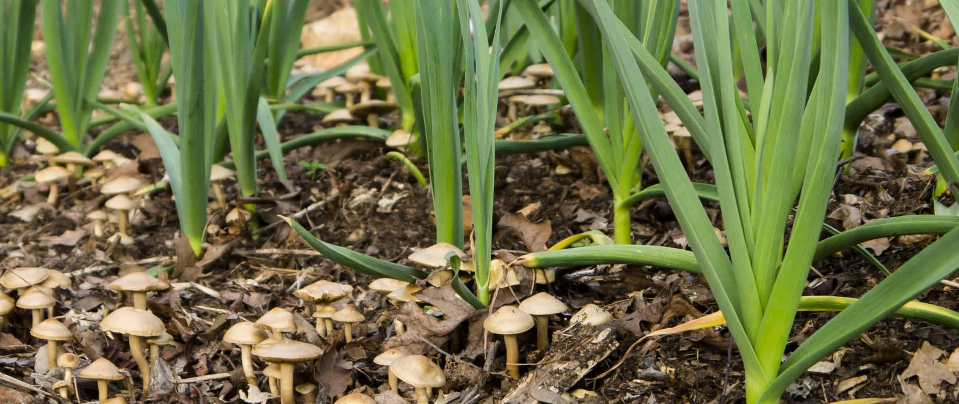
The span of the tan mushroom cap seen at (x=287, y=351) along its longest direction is four centimetres.
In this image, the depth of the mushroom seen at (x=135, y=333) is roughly seventy-two centimetres.
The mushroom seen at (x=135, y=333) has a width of four centimetres.
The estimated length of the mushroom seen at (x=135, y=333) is six centimetres.
